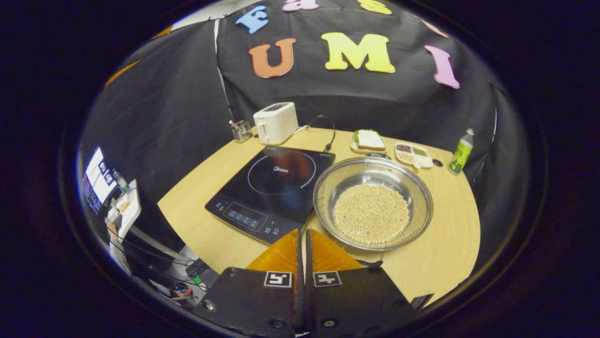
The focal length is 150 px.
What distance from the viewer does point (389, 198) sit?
0.336 metres

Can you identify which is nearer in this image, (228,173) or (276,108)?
(228,173)

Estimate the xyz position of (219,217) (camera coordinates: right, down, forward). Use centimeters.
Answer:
(-19.1, 11.7, 30.0)

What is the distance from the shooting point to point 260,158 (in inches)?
18.63

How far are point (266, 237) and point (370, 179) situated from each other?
0.306 m

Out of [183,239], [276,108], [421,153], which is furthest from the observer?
[276,108]

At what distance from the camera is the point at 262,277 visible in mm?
62

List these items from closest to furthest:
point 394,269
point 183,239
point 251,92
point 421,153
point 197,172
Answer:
point 394,269 → point 183,239 → point 421,153 → point 197,172 → point 251,92

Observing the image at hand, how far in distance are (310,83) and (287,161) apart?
0.564m

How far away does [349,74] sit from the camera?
1.898 feet

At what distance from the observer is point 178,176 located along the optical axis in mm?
822

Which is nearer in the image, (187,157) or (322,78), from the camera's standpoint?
(322,78)

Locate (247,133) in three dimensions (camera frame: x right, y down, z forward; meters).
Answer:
(-0.274, -0.225, 0.709)

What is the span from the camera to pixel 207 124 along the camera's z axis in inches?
30.27

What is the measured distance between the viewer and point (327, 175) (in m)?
0.354

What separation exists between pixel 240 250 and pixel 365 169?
389 mm

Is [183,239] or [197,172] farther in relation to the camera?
[197,172]

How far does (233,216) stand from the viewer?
0.301m

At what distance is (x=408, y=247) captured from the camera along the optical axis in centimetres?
23.4

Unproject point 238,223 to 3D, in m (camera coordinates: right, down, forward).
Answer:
(-0.135, 0.123, 0.287)

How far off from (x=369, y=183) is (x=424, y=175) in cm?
25.2

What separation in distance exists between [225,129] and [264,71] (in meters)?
0.492

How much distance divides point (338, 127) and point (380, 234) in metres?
0.694
